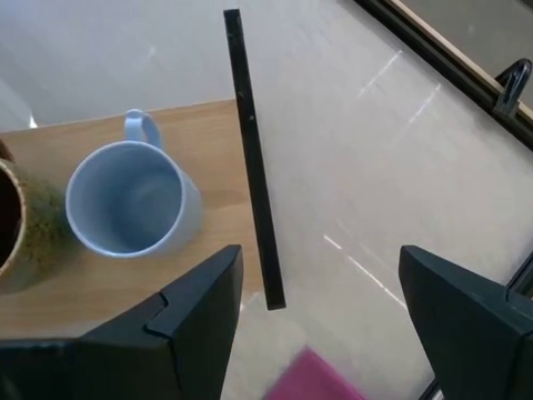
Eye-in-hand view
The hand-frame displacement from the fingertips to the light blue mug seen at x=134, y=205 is 0.170 meters left, 0.072 meters down and 0.232 meters forward.
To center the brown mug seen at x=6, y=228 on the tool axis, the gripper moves 0.291 meters left and 0.090 meters down.
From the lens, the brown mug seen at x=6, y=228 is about 0.343 meters away.
